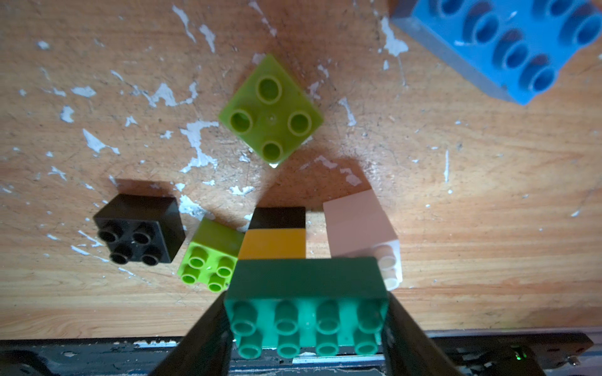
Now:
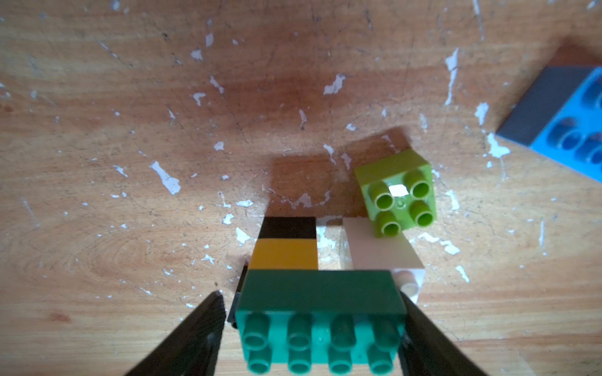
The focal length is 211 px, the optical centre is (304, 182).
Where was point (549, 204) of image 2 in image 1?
[453, 129]
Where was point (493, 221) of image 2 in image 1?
[395, 145]
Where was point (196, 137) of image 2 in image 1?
out of view
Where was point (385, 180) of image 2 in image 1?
moved
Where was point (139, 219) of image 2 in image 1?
out of view
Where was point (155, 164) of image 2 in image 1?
out of view
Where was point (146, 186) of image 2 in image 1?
out of view
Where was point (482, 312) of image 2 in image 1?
hidden
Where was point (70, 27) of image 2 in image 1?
out of view
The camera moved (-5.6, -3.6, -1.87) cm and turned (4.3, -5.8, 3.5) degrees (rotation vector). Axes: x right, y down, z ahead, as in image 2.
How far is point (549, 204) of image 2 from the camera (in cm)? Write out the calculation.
Same point in image 1: (453, 129)
Lens distortion: small
With the camera's turn undone = (453, 129) rotated by (-4.3, 5.8, -3.5) degrees = (481, 132)
Parallax in y = 132 - 204 = -72 px
Pixels from centre = 132 - 182 = -50 px
Depth = (focal length * move down - pixels from centre * move ahead) / parallax = (211 * (-3.6) - (-50) * (-1.87)) / (-72) = (-759.6 - 93.5) / (-72) = -853.1 / (-72) = 11.8 cm
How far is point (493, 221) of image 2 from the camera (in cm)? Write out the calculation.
Same point in image 1: (395, 145)
Lens distortion: small
With the camera's turn undone = (395, 145) rotated by (-4.3, 5.8, -3.5) degrees = (418, 153)
Parallax in x = 418 - 493 = -75 px
Pixels from centre = 418 - 304 = 114 px
Depth = (focal length * move right - pixels from centre * move ahead) / parallax = (211 * (-5.6) - 114 * (-1.87)) / (-75) = (-1181.6 - (-213.18)) / (-75) = -968.42 / (-75) = 12.9 cm
